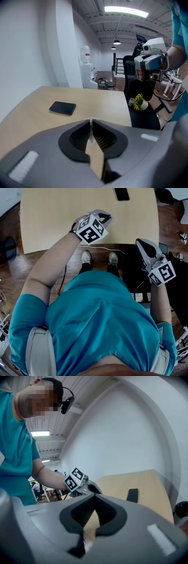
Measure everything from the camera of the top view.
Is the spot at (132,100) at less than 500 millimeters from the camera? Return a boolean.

False

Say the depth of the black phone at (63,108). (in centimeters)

Looks like 27 centimeters.

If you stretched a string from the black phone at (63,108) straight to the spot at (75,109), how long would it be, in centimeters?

Around 7 centimeters.

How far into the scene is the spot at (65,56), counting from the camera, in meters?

Looks like 0.68 meters.

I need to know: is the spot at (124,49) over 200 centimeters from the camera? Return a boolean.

True

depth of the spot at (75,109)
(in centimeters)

It's 28 centimeters away.

